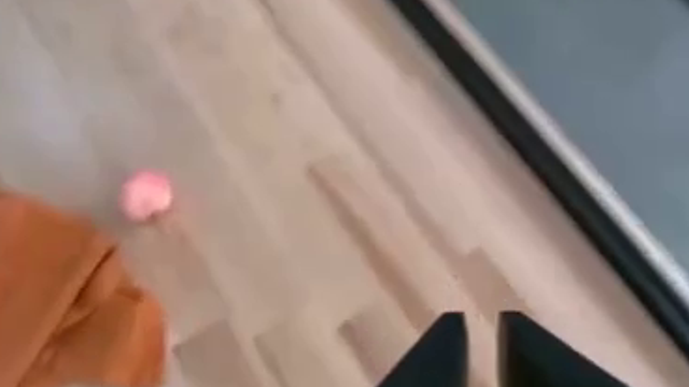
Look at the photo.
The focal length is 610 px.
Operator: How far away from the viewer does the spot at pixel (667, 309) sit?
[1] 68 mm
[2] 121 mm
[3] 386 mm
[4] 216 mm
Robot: [3] 386 mm
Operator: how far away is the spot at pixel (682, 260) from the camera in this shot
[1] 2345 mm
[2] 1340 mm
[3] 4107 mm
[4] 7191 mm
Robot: [2] 1340 mm
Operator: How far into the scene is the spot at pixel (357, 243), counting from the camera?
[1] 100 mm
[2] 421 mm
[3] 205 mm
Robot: [2] 421 mm
